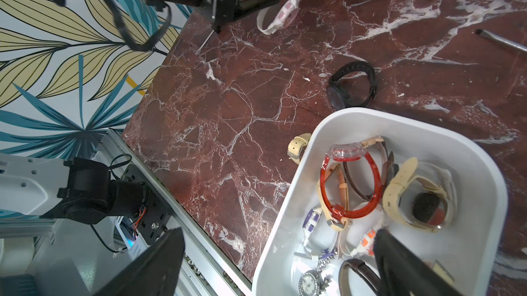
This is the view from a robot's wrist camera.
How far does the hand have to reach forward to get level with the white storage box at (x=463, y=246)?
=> Around 6.0cm
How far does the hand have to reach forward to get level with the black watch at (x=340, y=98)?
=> Around 18.7cm
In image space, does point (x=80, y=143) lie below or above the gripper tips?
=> Above
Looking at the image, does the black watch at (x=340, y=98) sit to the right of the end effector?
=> Yes
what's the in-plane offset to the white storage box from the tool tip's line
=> Right by 18.1cm / down by 9.4cm
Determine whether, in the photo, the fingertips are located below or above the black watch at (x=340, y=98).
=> Below
